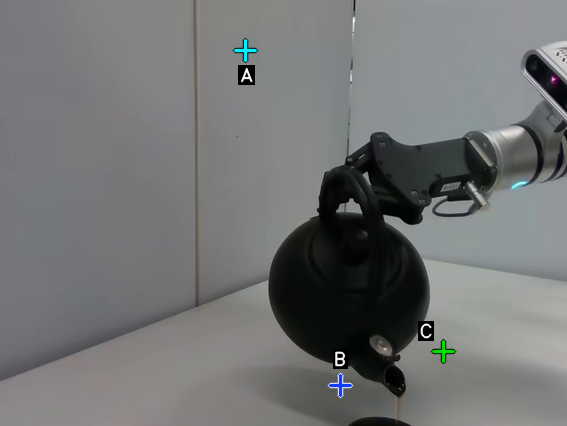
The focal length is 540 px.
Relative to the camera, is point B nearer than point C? Yes
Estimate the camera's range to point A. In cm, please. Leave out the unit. 69.7
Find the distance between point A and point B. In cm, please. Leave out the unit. 43.6
